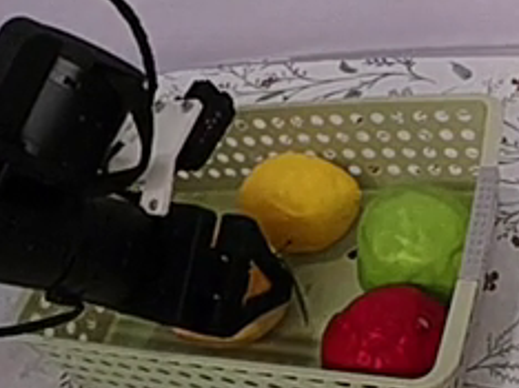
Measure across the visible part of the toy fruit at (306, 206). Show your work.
Real size ≈ 7.1 cm
Endpoints: (262, 162), (338, 238)
Apparent size = sqrt((338 - 262)^2 + (238 - 162)^2) = 107 px
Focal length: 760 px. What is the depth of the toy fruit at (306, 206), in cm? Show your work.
Distance = focal length * real size / apparent size = 760 * 7.1 / 107 = 50.4 cm
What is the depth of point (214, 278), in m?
0.401
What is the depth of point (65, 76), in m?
0.314
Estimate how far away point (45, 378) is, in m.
0.538
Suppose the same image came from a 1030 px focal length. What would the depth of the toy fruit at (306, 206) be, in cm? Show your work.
Distance = focal length * real size / apparent size = 1030 * 7.1 / 107 = 68.3 cm
